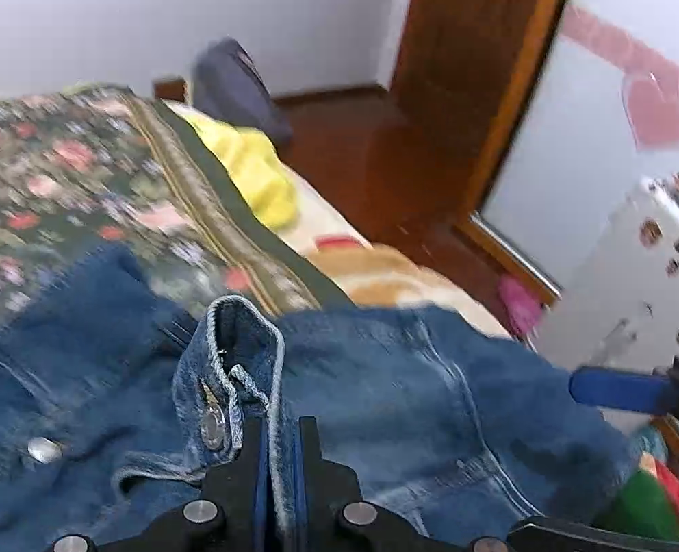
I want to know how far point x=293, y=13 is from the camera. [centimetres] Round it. 155 centimetres.
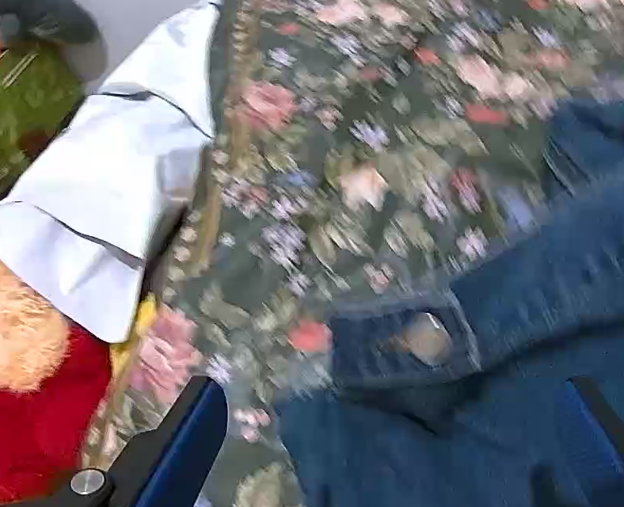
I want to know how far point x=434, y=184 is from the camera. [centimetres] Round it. 29 centimetres.
